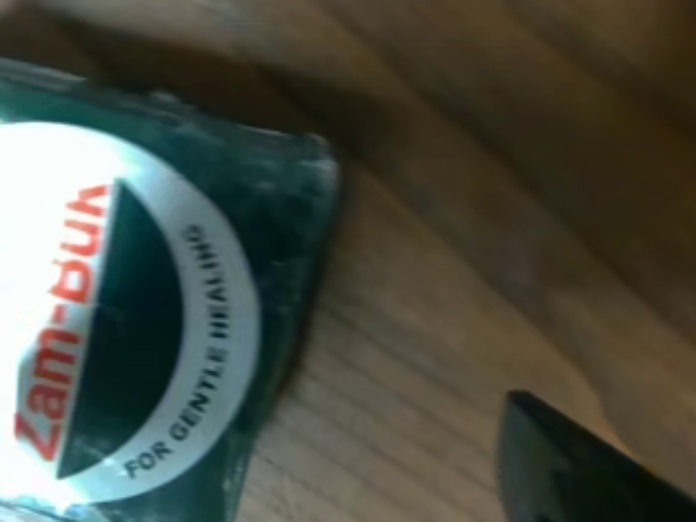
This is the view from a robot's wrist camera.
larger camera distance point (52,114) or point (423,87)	Point (423,87)
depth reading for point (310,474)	13.2 cm
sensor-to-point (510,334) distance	12.6 cm
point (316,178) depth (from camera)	8.8 cm
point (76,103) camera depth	8.6 cm
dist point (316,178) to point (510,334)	5.3 cm
